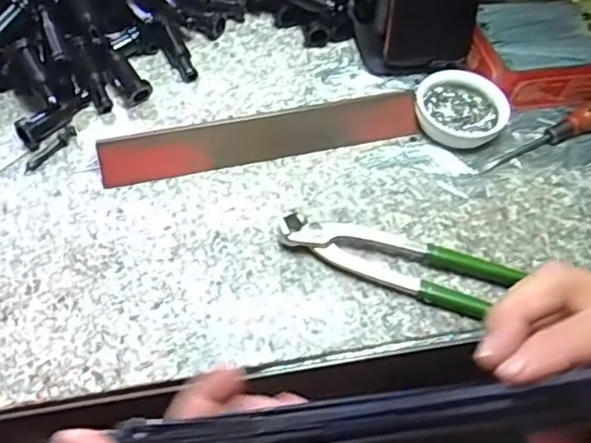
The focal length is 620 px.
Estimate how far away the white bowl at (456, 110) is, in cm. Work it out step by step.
Edges: (414, 109), (511, 109)
Real span ≈ 8.0 cm
Apparent span = 511 - 414 = 97 px
Distance = focal length · real span / apparent span = 620 · 8.0 / 97 = 51.1 cm
